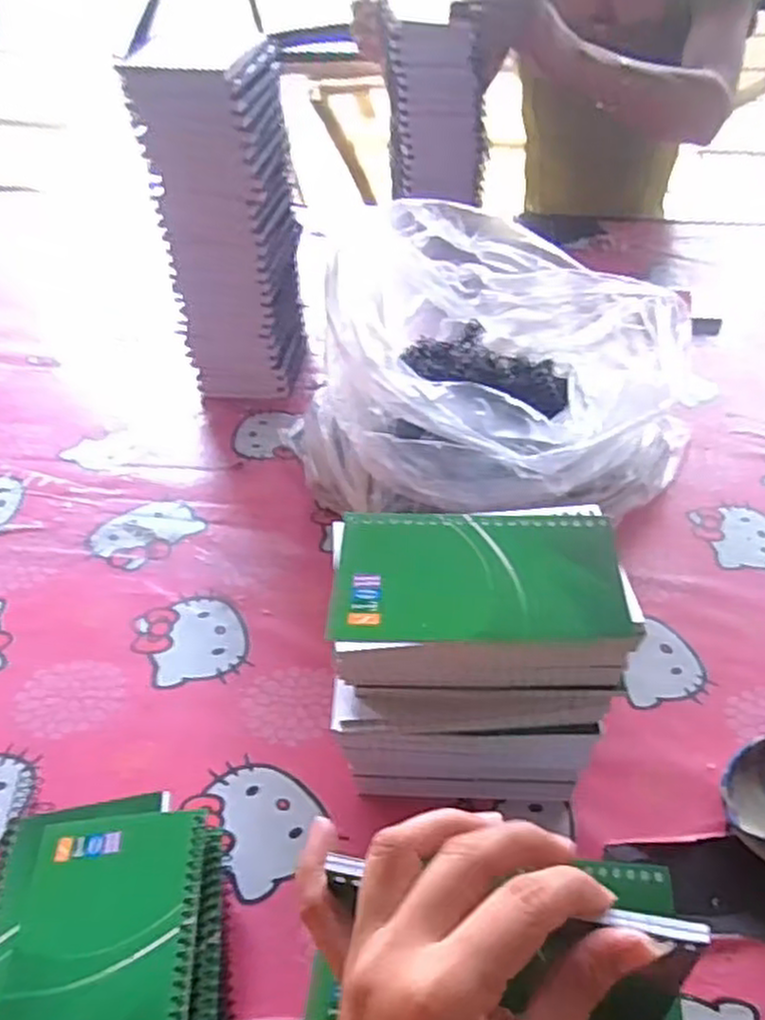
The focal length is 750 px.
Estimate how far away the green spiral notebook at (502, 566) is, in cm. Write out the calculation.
Endpoints: (335, 574), (622, 574)
True size ~ 13.2 cm
Size in the image = 622 - 335 = 287 px
Distance from the camera = focal length * true size / size in the image = 750 * 13.2 / 287 = 34.5 cm
